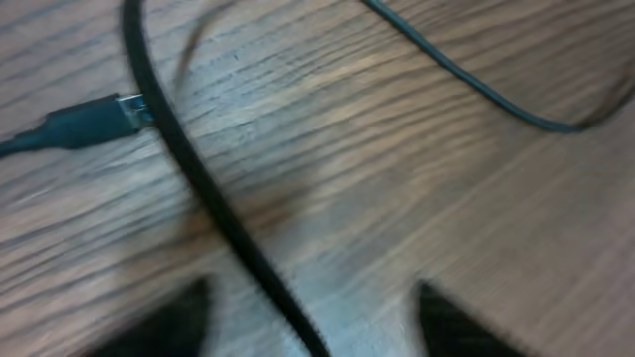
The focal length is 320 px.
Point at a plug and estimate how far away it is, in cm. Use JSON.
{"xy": [94, 121], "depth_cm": 11.8}
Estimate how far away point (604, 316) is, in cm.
19.3
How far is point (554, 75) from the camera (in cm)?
18.0
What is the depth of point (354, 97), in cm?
15.0
